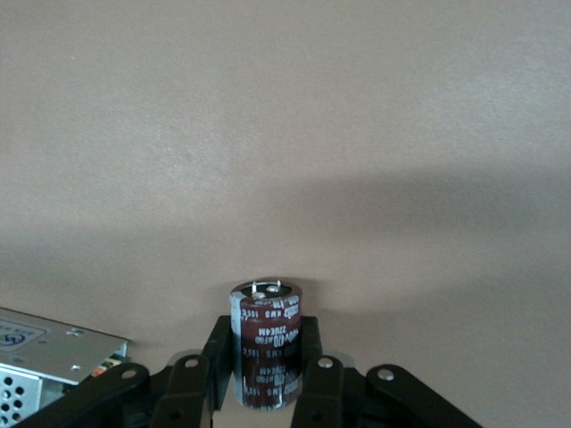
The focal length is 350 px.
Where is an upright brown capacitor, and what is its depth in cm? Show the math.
Position in the image: (266, 343)
Edge pixels: (265, 281), (269, 410)
Span in the image = √((269 - 265)² + (410 - 281)²) = 129 px
Actual span ≈ 5.1 cm
Distance = focal length · actual span / span in the image = 350 · 5.1 / 129 = 13.8 cm
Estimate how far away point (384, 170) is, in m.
0.159
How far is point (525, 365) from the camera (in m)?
0.165
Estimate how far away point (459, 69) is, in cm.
15.1
